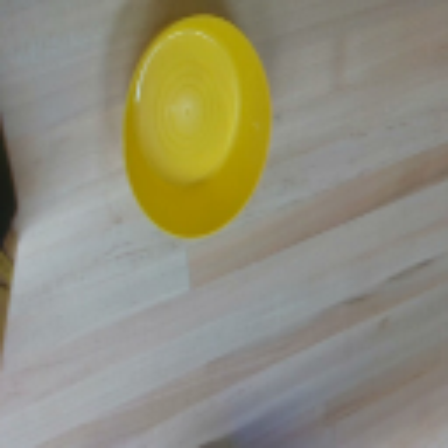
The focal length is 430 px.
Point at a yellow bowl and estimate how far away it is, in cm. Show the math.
Position in the image: (197, 124)
Opposite edges: (124, 126), (267, 126)
Span in the image = 267 - 124 = 143 px
Physical span ~ 11.4 cm
Distance from the camera = focal length * physical span / span in the image = 430 * 11.4 / 143 = 34.3 cm
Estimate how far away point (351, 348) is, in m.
0.52
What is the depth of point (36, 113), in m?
0.31
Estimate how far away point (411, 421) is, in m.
0.61
